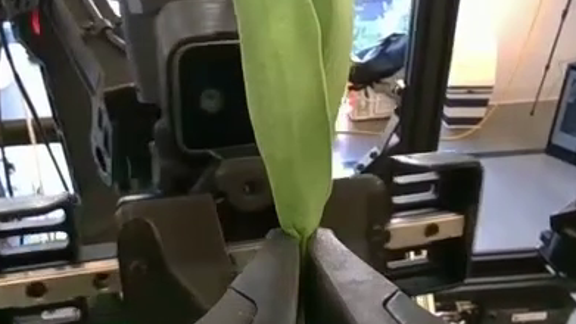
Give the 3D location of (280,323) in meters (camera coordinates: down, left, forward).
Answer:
(0.022, 0.001, 0.064)

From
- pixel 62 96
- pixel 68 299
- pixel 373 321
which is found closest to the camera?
pixel 373 321

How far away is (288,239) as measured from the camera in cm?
9.7

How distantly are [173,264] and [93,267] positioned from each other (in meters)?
0.031

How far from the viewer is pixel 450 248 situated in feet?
0.602

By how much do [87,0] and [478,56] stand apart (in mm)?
2950

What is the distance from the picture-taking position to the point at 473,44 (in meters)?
2.939

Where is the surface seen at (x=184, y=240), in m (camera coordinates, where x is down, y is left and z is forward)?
(0.024, 0.031, 0.141)

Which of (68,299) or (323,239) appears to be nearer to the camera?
(323,239)

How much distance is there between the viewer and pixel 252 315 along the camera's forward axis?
6.5 centimetres

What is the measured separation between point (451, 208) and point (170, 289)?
4.34 inches

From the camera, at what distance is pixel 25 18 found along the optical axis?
15.35 inches

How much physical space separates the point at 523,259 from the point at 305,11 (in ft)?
2.222

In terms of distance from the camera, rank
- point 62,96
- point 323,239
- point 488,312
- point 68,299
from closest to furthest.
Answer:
point 323,239 → point 68,299 → point 62,96 → point 488,312

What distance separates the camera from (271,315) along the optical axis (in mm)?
65

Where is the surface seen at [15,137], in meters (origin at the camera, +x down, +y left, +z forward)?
(-0.043, 0.478, 0.805)

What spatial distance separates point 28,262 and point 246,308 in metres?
0.109

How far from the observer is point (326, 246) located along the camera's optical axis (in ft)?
0.309

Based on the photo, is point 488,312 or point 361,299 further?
point 488,312

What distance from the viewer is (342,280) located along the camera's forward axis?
7.9 cm

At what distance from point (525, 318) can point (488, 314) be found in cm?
5.2

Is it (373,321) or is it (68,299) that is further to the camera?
(68,299)

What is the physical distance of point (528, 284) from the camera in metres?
0.638
